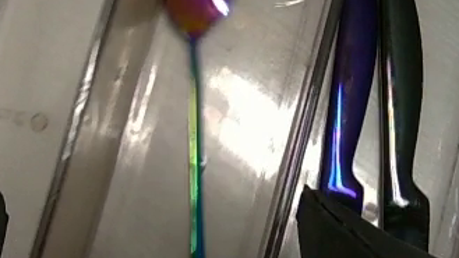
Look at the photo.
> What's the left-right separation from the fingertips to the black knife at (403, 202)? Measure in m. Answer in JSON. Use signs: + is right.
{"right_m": 0.102}
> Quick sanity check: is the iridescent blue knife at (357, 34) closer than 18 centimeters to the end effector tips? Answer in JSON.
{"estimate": true}
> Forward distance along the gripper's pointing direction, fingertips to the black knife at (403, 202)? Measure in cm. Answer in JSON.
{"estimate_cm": 4.3}
